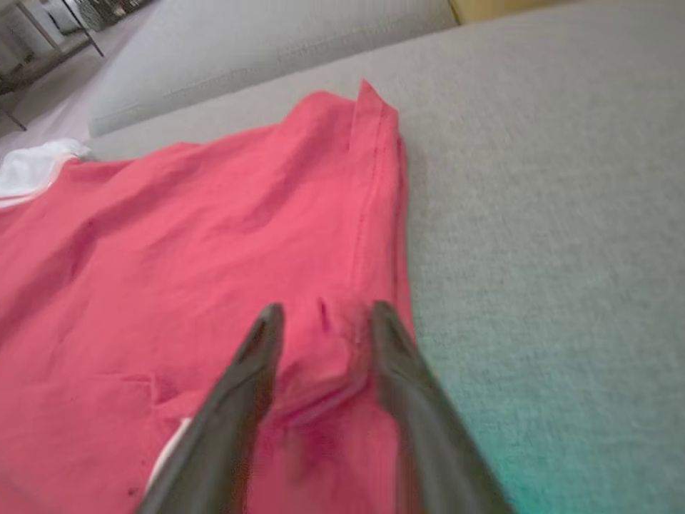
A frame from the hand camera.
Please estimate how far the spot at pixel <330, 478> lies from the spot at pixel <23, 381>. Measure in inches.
Straight line: 6.3 in.
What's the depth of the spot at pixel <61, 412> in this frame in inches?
I'd say 5.1 in.
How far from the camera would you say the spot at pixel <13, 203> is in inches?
10.2 in from the camera.
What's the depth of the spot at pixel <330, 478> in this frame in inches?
The camera is 4.0 in from the spot at pixel <330, 478>.
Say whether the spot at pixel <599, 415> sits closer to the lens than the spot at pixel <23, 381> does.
yes
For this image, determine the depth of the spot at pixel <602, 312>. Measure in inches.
4.8 in.
